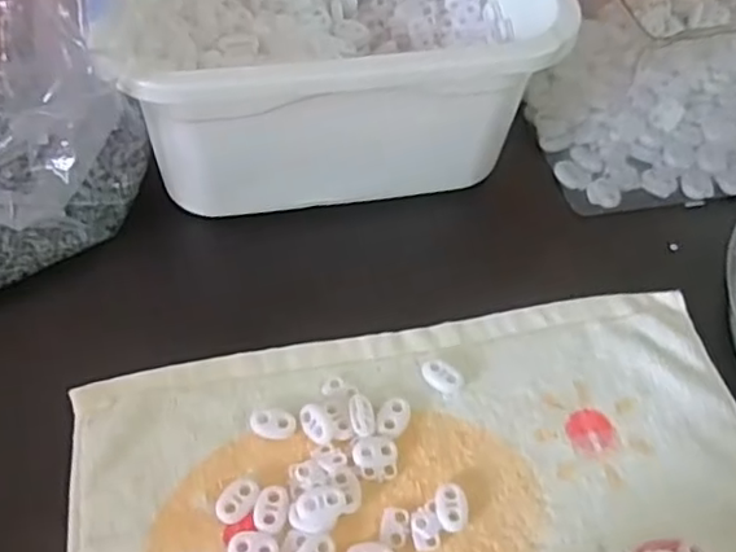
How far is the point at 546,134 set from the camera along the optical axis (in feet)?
1.665

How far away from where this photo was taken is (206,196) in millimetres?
433

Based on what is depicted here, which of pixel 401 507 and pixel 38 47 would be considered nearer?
pixel 401 507

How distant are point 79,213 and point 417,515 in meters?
0.250

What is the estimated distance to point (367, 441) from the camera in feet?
1.187

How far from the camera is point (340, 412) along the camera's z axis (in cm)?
37.6

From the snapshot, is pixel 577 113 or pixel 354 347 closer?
pixel 354 347

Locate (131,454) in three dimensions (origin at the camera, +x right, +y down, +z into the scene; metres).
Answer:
(-0.114, 0.086, 0.357)

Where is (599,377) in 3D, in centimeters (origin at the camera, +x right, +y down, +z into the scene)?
(12.2, 5.4, 40.3)

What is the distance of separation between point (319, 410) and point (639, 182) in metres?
0.262

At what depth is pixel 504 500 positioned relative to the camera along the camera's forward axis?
35.9 centimetres

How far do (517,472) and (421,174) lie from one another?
0.620 ft

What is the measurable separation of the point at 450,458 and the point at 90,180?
0.825 ft

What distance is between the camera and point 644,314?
429 mm

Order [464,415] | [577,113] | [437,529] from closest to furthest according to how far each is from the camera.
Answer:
[437,529] → [464,415] → [577,113]

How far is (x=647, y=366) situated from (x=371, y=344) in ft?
0.488

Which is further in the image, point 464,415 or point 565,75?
point 565,75

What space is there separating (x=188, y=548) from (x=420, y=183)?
0.251 meters

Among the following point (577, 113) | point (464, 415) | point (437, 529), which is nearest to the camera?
point (437, 529)

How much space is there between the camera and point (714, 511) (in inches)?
14.30

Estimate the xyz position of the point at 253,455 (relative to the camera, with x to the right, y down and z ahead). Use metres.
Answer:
(-0.056, 0.087, 0.362)

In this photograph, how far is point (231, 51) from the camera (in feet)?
1.341

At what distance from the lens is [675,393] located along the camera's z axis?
1.309ft
